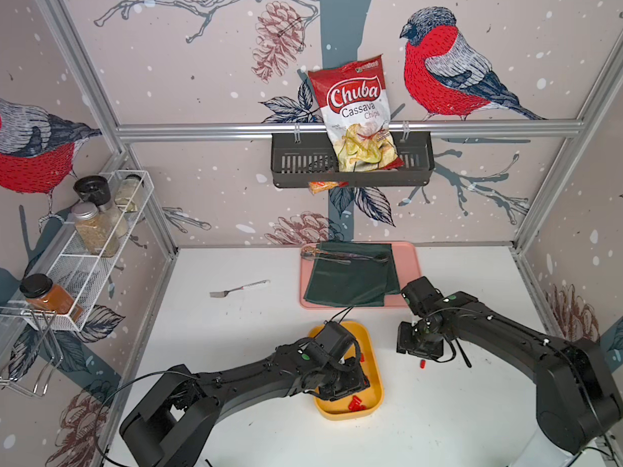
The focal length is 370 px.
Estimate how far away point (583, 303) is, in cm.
97.7
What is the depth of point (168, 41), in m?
0.809
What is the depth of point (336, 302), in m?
1.078
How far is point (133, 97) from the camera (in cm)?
90.5
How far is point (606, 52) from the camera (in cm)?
83.5
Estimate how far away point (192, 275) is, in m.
1.179
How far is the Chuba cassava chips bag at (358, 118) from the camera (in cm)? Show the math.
Actual size ≈ 16.0 cm
Endpoints: (326, 125), (390, 110)
Apparent size = √((390 − 326)² + (125 − 110)²) = 66 px
Depth = focal length × actual size ÷ apparent size = 370 × 16.0 ÷ 66 = 89.7 cm
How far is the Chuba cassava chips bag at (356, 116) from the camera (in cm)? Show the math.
Actual size ≈ 24.9 cm
Endpoints: (344, 62), (369, 171)
Apparent size = √((369 − 344)² + (171 − 62)²) = 112 px
Depth = focal length × actual size ÷ apparent size = 370 × 24.9 ÷ 112 = 82.3 cm
